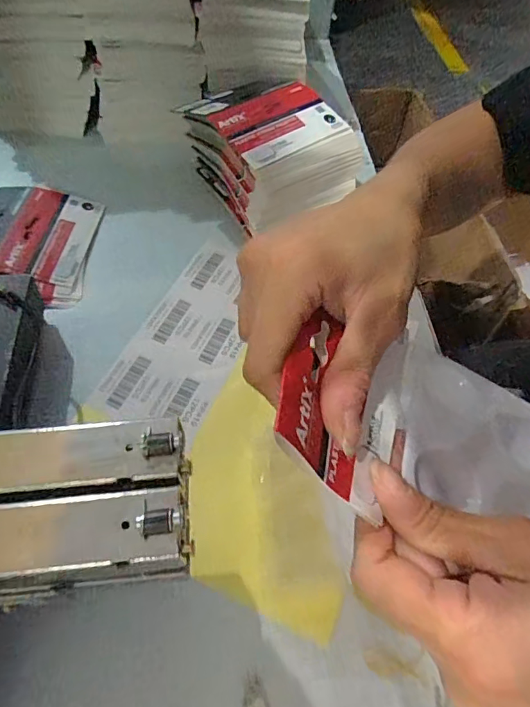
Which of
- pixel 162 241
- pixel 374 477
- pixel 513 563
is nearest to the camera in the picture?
pixel 513 563

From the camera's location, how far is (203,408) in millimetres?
327

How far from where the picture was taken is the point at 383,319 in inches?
7.27

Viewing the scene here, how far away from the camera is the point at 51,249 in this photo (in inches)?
14.89

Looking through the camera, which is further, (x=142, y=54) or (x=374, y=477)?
(x=142, y=54)

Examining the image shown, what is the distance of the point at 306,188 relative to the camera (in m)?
0.37

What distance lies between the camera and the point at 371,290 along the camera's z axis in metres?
0.18

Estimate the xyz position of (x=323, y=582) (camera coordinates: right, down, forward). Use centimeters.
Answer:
(3.3, 13.0, 28.0)

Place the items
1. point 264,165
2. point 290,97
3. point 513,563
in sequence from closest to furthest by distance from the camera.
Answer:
point 513,563
point 264,165
point 290,97

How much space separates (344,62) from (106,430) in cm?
73.1

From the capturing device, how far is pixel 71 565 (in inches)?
6.76

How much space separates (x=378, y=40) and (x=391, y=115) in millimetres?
134

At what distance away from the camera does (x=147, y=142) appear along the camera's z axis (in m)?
0.47

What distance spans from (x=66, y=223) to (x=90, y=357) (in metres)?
0.14

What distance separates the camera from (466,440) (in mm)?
218

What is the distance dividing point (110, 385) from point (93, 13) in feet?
1.10

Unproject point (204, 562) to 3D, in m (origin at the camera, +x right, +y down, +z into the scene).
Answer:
(-0.035, 0.119, 0.279)

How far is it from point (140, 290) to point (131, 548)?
253 millimetres

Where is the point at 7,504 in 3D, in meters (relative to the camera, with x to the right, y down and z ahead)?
(-0.099, 0.057, 0.181)

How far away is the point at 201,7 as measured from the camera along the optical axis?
0.39m

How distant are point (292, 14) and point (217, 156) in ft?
0.53

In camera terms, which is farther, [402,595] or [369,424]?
[369,424]
